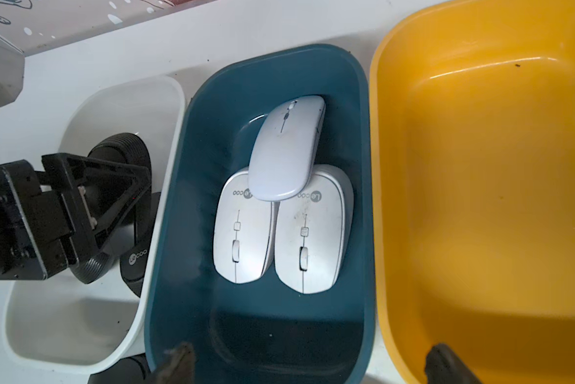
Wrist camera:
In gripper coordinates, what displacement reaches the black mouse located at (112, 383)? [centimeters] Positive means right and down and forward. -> -16.5, 17.8, 10.6
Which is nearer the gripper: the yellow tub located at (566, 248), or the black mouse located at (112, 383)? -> yellow tub
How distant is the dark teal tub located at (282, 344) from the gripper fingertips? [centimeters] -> 18.1
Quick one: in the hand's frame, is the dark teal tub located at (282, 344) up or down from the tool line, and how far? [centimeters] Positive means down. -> 14.0
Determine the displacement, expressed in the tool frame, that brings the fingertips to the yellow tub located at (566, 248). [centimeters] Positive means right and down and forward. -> 16.8, 5.1, 11.3
